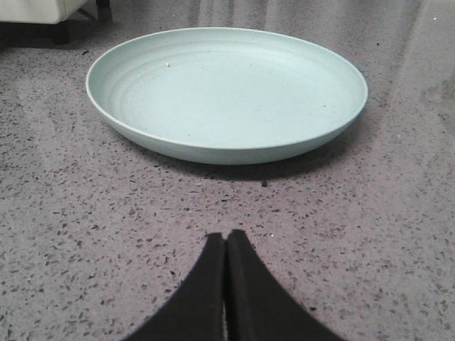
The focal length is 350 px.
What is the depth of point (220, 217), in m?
0.182
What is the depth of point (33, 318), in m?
0.137
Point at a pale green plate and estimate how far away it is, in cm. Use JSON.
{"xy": [207, 95], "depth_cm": 28.0}
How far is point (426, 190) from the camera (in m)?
0.204
